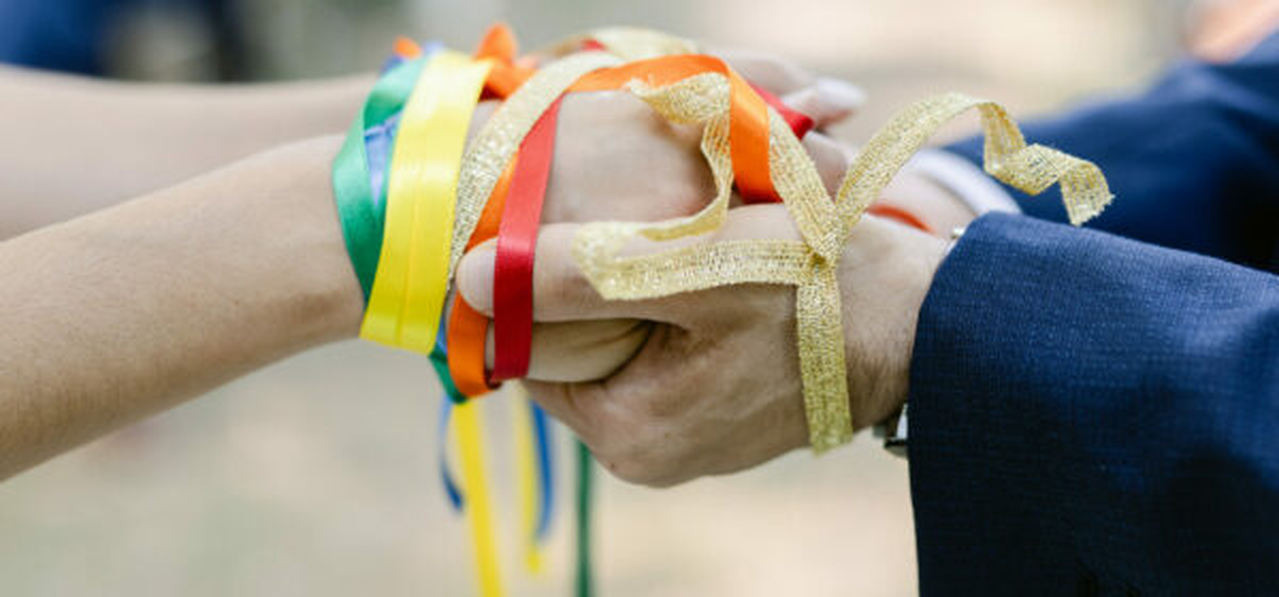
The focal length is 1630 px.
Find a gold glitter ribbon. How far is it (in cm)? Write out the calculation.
Pixel: (808, 220)
Edge pixels: (583, 271), (1094, 165)
Span in the image = sqrt((1094 - 583)^2 + (271 - 165)^2) = 522 px
Actual span ≈ 16.5 cm
Distance from the camera = focal length * actual span / span in the image = 1630 * 16.5 / 522 = 51.5 cm
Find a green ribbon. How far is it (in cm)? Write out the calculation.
Pixel: (357, 171)
Edge pixels: (365, 299), (393, 67)
Span in the image = sqrt((393 - 365)^2 + (299 - 67)^2) = 234 px
Actual span ≈ 7.6 cm
Distance from the camera = focal length * actual span / span in the image = 1630 * 7.6 / 234 = 52.9 cm
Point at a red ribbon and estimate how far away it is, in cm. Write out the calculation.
Pixel: (521, 250)
Edge pixels: (502, 380), (555, 101)
Span in the image = sqrt((555 - 502)^2 + (380 - 101)^2) = 284 px
Actual span ≈ 9.0 cm
Distance from the camera = focal length * actual span / span in the image = 1630 * 9.0 / 284 = 51.7 cm
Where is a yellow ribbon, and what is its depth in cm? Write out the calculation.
Pixel: (423, 205)
Edge pixels: (395, 346), (452, 52)
Span in the image = sqrt((452 - 395)^2 + (346 - 52)^2) = 299 px
Actual span ≈ 9.7 cm
Distance from the camera = focal length * actual span / span in the image = 1630 * 9.7 / 299 = 52.9 cm
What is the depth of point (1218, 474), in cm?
46.6
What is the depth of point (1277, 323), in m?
0.477
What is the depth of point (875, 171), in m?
0.519
